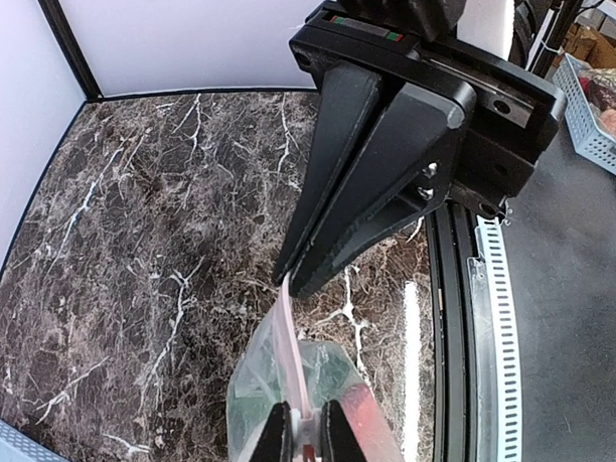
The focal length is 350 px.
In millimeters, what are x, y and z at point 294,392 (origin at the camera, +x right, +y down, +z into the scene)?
(-4, 50, 100)

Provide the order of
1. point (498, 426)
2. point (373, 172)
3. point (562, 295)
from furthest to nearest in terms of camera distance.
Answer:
point (562, 295) > point (498, 426) > point (373, 172)

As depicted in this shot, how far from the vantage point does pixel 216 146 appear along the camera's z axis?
22.12 inches

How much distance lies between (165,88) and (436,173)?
77.1 cm

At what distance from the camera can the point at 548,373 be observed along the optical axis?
36.9 cm

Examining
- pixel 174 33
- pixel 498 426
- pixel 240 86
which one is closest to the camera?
pixel 498 426

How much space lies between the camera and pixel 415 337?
40.5 centimetres

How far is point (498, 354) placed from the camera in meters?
0.387

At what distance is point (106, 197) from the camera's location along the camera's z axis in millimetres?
512

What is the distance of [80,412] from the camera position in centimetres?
34.6

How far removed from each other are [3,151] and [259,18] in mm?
542

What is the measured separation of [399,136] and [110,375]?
456mm

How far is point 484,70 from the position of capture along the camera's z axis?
94 millimetres

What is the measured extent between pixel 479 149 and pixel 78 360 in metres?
0.510

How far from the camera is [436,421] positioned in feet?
1.155

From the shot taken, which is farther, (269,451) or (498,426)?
(498,426)

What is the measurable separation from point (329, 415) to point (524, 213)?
1.798ft

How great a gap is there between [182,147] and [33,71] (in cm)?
38.5

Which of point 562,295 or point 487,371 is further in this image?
point 562,295

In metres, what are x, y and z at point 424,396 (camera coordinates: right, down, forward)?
(0.142, 0.199, 0.369)

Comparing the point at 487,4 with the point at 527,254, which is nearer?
the point at 487,4

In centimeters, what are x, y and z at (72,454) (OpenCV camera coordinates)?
(-31.1, 29.8, 31.6)

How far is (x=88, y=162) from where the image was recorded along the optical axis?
55.4 centimetres
